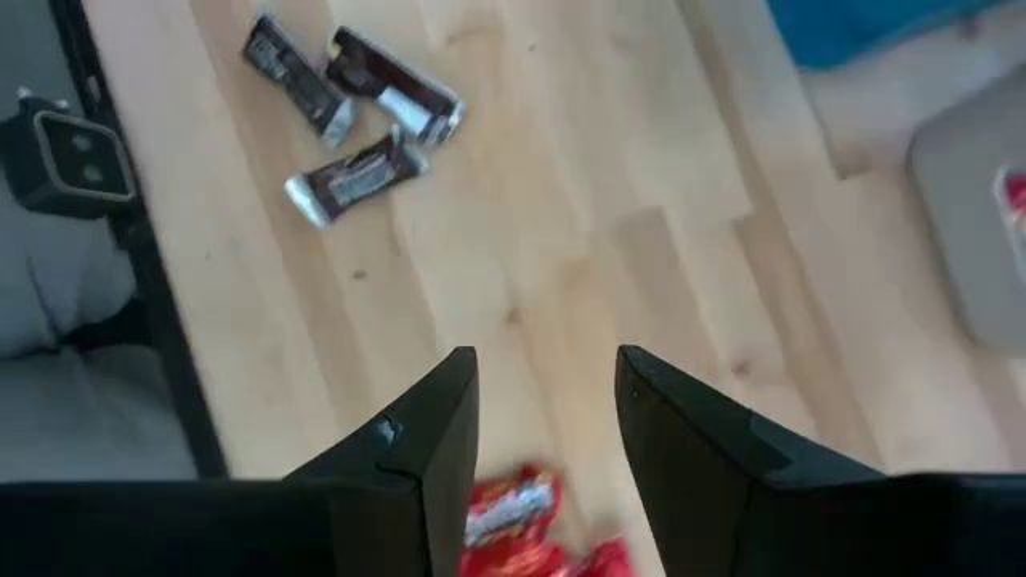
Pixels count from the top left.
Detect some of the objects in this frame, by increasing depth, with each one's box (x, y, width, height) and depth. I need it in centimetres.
- black camera: [0, 88, 136, 130]; 25.4 cm
- red candy wrapper: [460, 465, 173, 112]; 26.3 cm
- dark brown chocolate bar: [325, 26, 140, 121]; 27.4 cm
- dark brown chocolate bar: [284, 125, 144, 103]; 27.8 cm
- dark brown chocolate bar: [242, 13, 112, 136]; 27.9 cm

